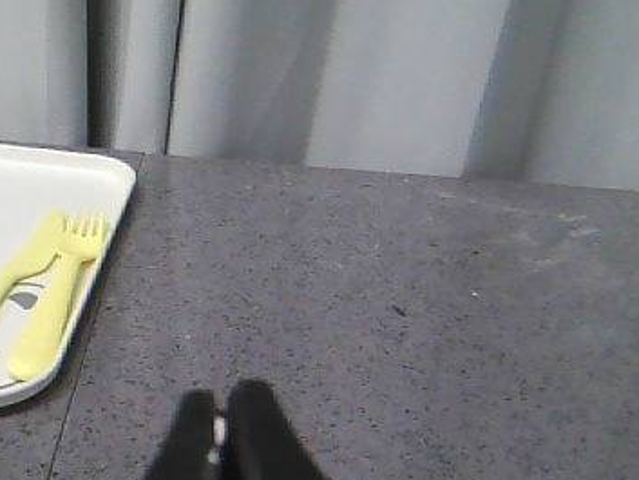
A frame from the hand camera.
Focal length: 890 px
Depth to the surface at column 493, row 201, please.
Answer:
26.0 inches
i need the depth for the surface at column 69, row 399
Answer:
16.1 inches
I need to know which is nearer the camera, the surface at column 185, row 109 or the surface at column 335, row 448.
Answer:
the surface at column 335, row 448
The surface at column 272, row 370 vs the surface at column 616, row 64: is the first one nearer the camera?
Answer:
yes
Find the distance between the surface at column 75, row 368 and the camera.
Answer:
16.9 inches
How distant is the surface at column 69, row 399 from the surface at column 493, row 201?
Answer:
14.3 inches
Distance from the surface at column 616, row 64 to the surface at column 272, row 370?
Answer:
15.5 inches
